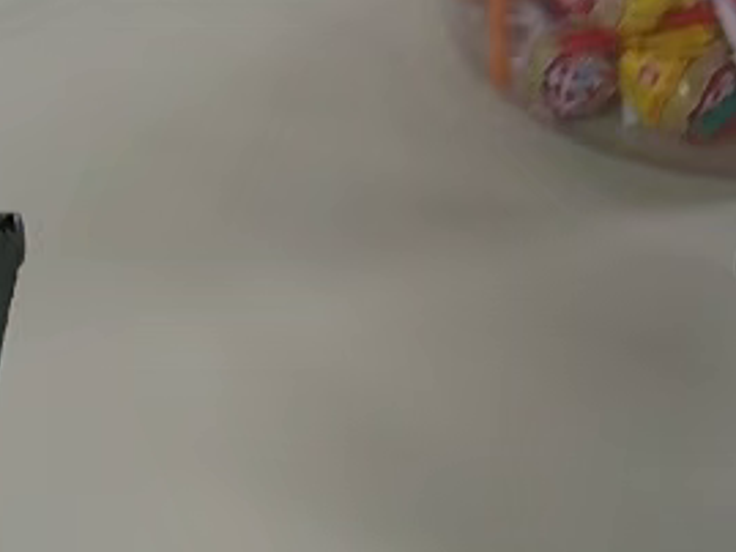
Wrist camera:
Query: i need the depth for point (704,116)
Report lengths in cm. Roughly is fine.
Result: It's 23 centimetres away.
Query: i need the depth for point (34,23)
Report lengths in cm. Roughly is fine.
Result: It's 29 centimetres away.
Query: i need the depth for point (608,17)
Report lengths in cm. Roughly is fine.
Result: It's 22 centimetres away.
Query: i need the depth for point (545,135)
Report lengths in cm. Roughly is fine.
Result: It's 25 centimetres away.
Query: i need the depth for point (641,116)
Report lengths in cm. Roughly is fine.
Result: It's 23 centimetres away.
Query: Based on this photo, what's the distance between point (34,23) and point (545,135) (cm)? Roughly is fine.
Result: ~14 centimetres
